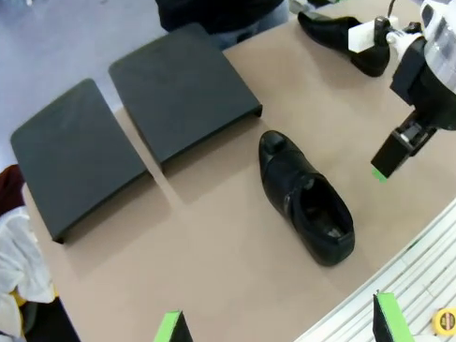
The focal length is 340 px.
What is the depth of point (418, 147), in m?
0.351
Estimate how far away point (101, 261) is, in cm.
55.4
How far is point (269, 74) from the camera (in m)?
0.713
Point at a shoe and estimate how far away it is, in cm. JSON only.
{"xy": [296, 189], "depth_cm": 51.5}
